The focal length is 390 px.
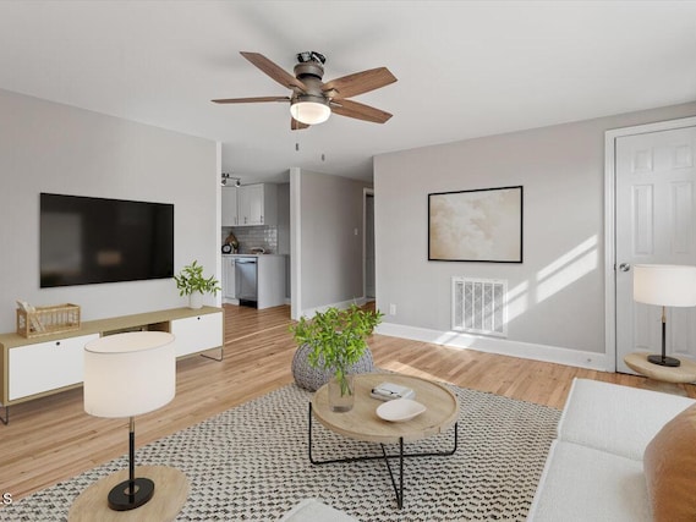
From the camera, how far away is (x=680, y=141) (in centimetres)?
318

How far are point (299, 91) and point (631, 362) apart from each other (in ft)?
8.71

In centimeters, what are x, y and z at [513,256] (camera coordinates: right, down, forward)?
(177, -5, 409)

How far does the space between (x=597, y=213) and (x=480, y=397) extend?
211 cm

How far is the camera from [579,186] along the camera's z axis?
369cm

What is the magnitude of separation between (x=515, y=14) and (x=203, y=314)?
3.47 meters

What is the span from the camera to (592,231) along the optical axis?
3.62m

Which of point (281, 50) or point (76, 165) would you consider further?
point (76, 165)

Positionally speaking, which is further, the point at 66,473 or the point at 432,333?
the point at 432,333

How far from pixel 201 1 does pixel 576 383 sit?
2796 millimetres

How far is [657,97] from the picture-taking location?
10.0 feet

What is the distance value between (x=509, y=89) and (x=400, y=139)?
5.19 ft

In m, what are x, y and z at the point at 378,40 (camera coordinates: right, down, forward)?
(0.18, -1.28, 2.26)

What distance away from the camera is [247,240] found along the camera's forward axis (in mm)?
8288

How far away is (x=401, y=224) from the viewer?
16.3 feet

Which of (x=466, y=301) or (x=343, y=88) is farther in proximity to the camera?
(x=466, y=301)

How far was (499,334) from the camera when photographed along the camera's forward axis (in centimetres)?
421

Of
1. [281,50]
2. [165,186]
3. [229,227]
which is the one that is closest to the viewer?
[281,50]

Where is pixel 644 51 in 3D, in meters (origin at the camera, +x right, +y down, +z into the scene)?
(1.84, -1.30, 2.35)

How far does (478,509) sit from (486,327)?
276 centimetres

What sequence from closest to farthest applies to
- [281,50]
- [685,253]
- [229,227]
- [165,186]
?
[281,50]
[685,253]
[165,186]
[229,227]

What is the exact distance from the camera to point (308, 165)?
19.1 ft

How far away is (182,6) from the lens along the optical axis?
6.48ft
